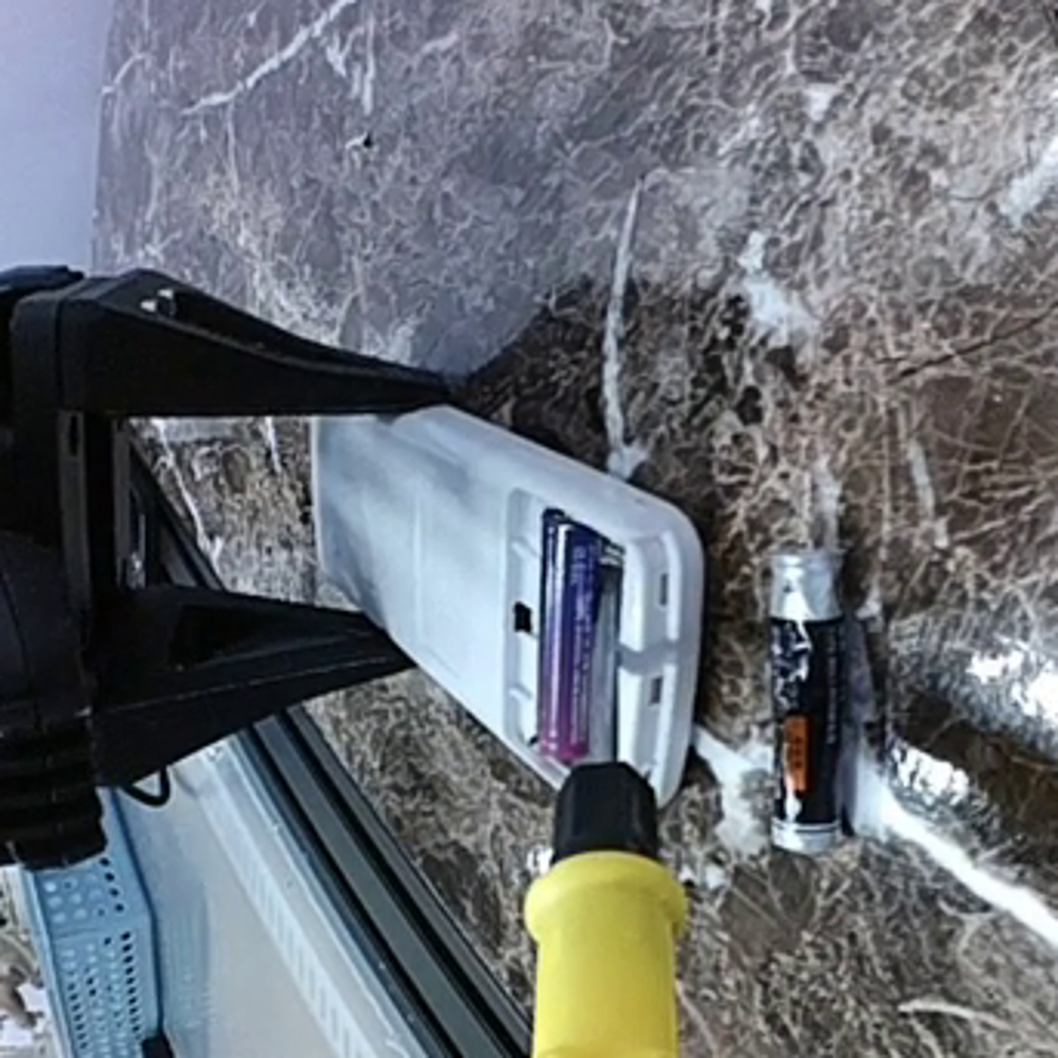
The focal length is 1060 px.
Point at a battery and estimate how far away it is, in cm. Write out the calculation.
Pixel: (809, 630)
Edges: (808, 550), (808, 852)
Span in pixels = 852 - 550 = 302 px
True span ~ 4.2 cm
Distance from the camera = focal length * true span / span in pixels = 1060 * 4.2 / 302 = 14.7 cm
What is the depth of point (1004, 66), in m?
0.104
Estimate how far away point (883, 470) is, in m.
0.132
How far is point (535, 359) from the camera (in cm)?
19.5
